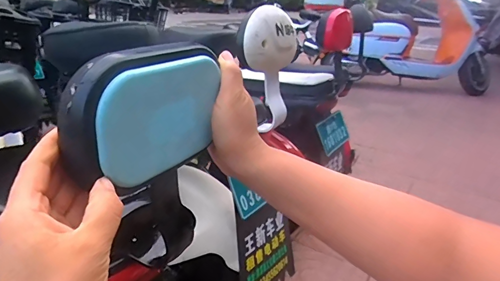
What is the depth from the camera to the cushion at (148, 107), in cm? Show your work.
Opposite edges: (57, 113), (212, 113)
Physical span parallel to the image plane ≈ 13.0 cm
Span in the image = 212 - 57 = 155 px
Focal length ≈ 380 px
Depth = focal length * physical span / span in the image = 380 * 13.0 / 155 = 31.9 cm
